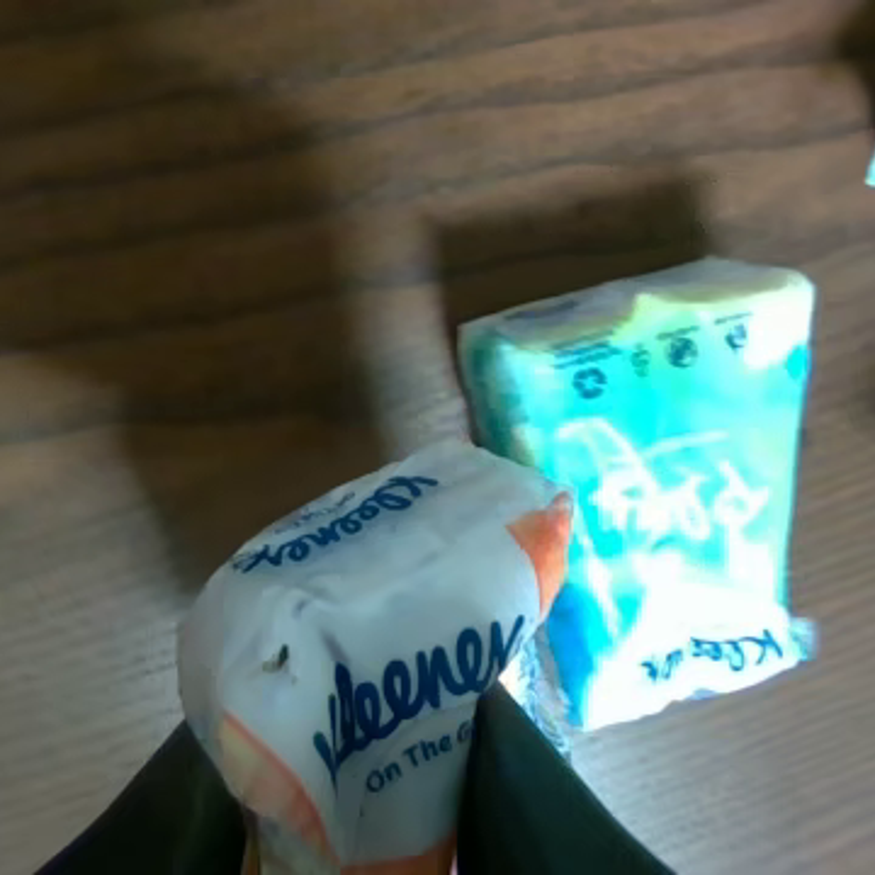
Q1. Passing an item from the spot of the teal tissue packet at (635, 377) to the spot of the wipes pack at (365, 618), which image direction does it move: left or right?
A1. left

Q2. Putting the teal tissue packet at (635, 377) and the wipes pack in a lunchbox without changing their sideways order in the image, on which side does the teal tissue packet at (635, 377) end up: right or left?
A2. right

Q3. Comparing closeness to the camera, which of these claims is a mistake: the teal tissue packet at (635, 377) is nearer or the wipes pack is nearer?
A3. the teal tissue packet is nearer

